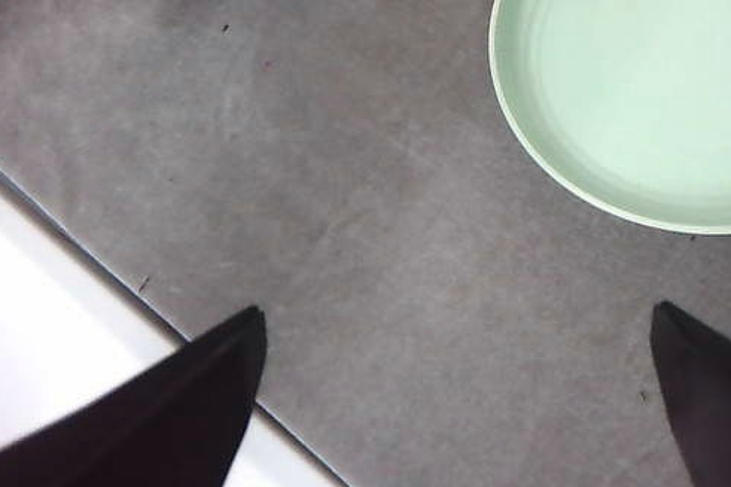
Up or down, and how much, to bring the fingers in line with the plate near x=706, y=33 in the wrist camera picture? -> up: 1.3 centimetres
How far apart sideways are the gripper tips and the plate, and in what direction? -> right: 12.0 centimetres
